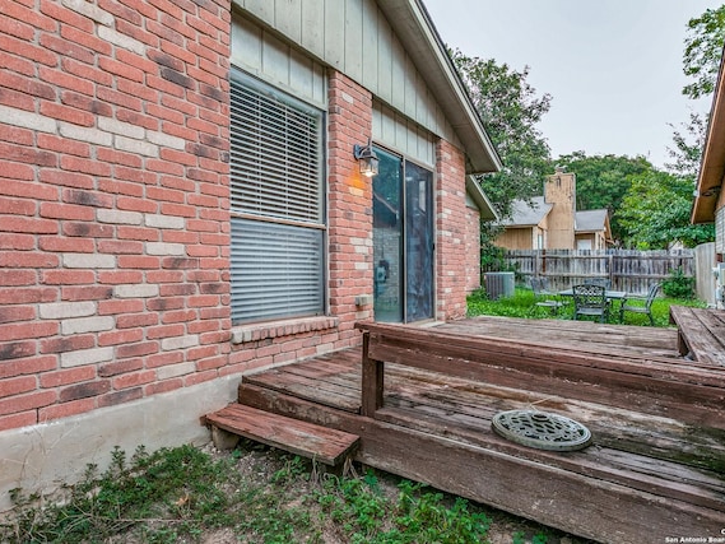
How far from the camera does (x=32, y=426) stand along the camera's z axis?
6.35ft

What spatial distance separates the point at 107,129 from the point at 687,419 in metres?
3.10

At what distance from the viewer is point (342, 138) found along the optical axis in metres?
3.83

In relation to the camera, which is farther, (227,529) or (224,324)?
(224,324)

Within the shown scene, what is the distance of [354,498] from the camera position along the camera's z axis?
2.12 meters

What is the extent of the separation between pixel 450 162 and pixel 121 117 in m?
4.54

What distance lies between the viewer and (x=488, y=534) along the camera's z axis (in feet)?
6.27

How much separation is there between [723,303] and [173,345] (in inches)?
342

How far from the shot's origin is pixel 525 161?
42.1 ft

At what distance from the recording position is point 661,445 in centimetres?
200

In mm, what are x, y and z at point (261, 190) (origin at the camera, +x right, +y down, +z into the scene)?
(-828, -675, 3248)

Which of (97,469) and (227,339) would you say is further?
(227,339)

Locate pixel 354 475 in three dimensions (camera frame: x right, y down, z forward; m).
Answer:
(-0.04, 1.22, 2.35)

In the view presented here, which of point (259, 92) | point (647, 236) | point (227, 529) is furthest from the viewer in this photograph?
point (647, 236)

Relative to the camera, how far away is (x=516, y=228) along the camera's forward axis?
19.1m

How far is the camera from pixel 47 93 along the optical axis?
6.57 ft

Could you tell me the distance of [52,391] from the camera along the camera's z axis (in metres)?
2.01

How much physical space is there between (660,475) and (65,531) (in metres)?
2.69

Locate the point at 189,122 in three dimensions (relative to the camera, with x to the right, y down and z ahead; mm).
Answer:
(-1149, -992, 2619)

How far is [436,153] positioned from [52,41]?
452cm

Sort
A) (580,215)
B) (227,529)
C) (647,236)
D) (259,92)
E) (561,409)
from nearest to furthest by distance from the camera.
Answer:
(227,529) → (561,409) → (259,92) → (647,236) → (580,215)

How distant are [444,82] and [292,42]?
8.03 feet

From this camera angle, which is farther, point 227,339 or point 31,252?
point 227,339
